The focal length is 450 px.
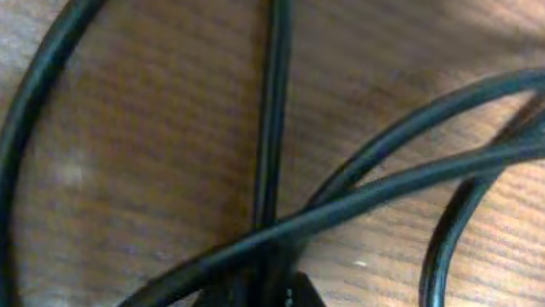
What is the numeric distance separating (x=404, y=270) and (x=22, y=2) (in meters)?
0.099

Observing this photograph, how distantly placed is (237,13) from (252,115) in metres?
0.020

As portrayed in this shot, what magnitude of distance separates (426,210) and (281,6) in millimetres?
59

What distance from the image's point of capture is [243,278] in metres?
0.093

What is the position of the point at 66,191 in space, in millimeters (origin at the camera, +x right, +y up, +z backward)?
(-38, -7, -82)

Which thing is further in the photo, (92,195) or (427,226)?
(427,226)

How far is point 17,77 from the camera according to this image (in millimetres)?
74

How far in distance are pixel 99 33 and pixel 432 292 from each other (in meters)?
0.097

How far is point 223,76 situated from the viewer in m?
0.085

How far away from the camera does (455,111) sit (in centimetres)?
10.0

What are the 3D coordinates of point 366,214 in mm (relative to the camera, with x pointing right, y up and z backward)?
(21, -14, -102)

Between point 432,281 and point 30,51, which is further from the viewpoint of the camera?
point 432,281

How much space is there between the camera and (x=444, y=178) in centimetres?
10.3

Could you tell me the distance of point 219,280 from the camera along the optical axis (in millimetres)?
89

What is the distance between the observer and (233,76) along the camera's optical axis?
0.279 feet

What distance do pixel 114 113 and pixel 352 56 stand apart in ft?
0.158

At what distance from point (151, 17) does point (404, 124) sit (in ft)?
0.187

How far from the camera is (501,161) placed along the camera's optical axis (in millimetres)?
105

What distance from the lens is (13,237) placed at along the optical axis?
81 millimetres

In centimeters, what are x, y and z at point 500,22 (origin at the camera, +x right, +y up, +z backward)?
(5.1, 2.9, -9.9)
